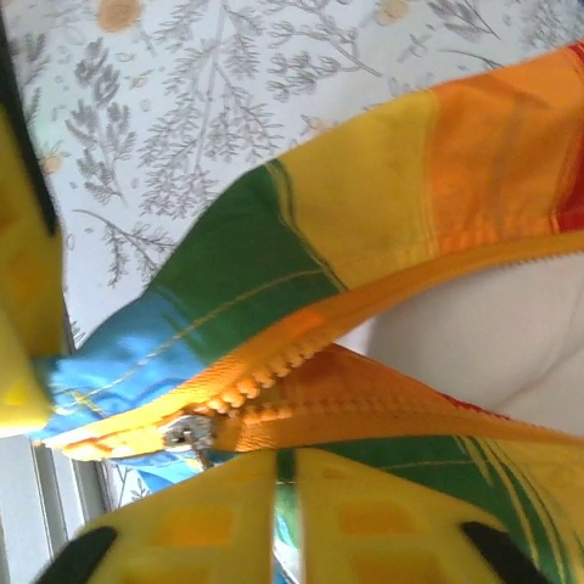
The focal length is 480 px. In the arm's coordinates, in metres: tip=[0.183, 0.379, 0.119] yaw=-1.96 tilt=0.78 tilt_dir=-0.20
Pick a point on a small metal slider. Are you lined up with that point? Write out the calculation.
Small metal slider: pixel (181, 433)
Spot straight below the gripper: (330, 461)
Gap right in the image ≈ -0.018 m
Gap up in the image ≈ 0.008 m
Image right, in the arm's axes = (cos(yaw), sin(yaw)) = (cos(-1.96), sin(-1.96)) = (-0.379, -0.925)
Image up, in the arm's axes = (-sin(yaw), cos(yaw)) = (0.925, -0.379)
Move = gap right × image right + gap up × image up = -0.018 × (-0.379, -0.925) + 0.008 × (0.925, -0.379) = (0.014, 0.014) m
New position = tip + move = (0.183, 0.379) + (0.014, 0.014) = (0.197, 0.393) m
Distance to move = √(0.014² + 0.014²) = 0.01980 m
Lined up (within 0.02 m)? 0.01980 < 0.02, so yes
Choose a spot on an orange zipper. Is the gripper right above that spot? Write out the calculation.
Orange zipper: pixel (290, 366)
Spot straight below the gripper: (330, 461)
Gap right in the image ≈ 0.003 m
Gap up in the image ≈ 0.020 m
Image right, in the arm's axes = (cos(yaw), sin(yaw)) = (cos(-1.96), sin(-1.96)) = (-0.379, -0.925)
Image up, in the arm's axes = (-sin(yaw), cos(yaw)) = (0.925, -0.379)
Move = gap right × image right + gap up × image up = 0.003 × (-0.379, -0.925) + 0.020 × (0.925, -0.379) = (0.017, -0.010) m
New position = tip + move = (0.183, 0.379) + (0.017, -0.010) = (0.200, 0.369) m
Distance to move = √(0.017² + (-0.010)²) = 0.01972 m
Lined up (within 0.02 m)? 0.01972 < 0.02, so yes
